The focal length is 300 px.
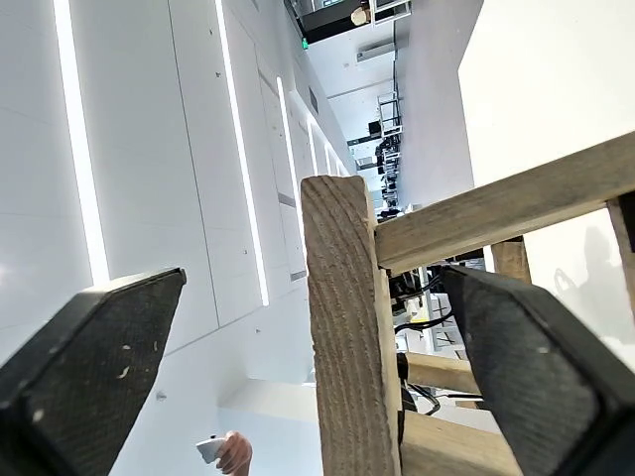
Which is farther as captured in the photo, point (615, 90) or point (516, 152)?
point (516, 152)

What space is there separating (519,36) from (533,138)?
138mm

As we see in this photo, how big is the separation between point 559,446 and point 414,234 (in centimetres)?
6.2

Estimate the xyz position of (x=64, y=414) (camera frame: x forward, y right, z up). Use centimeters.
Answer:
(5.5, -4.6, -2.9)

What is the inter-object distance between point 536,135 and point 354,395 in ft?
1.554

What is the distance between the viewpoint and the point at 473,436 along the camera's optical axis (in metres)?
0.107

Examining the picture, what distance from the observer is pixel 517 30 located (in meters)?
0.405

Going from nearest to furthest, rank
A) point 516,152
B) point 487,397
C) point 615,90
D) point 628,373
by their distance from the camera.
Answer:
point 628,373 → point 487,397 → point 615,90 → point 516,152

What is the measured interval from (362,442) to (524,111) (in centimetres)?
51.2

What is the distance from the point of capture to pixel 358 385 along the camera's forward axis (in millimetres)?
92

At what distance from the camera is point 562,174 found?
8.5 centimetres

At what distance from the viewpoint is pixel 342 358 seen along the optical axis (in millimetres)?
93

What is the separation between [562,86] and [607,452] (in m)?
0.430

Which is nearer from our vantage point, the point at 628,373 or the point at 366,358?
the point at 628,373

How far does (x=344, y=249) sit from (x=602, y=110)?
34.2cm

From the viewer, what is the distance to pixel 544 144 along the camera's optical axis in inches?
15.39

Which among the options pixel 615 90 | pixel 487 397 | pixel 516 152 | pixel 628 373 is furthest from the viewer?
pixel 516 152

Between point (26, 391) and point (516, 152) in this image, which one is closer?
point (26, 391)

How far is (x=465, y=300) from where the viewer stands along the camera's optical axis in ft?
0.308

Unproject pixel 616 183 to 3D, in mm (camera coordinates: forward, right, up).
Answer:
(80, 81, 20)

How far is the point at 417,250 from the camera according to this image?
98 millimetres

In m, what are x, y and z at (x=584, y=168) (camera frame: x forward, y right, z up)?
(0.083, 0.074, 0.025)

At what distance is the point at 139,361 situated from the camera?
75 millimetres
